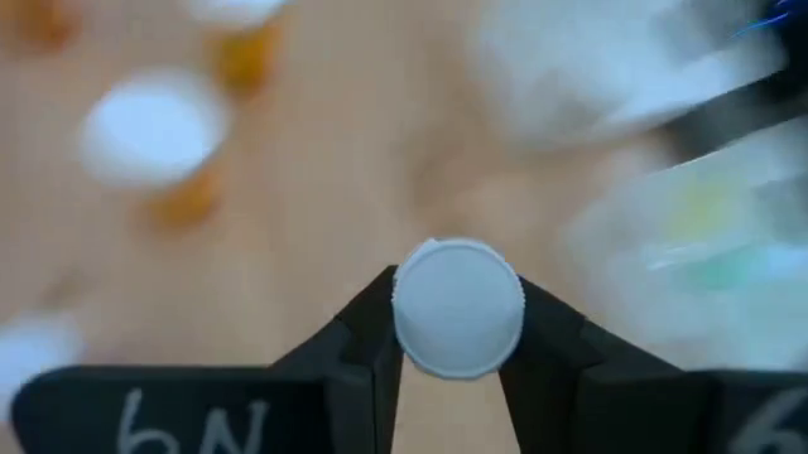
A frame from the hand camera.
For a two-finger grasp, how wide is the white cap at pixel [458, 294]?

26 mm

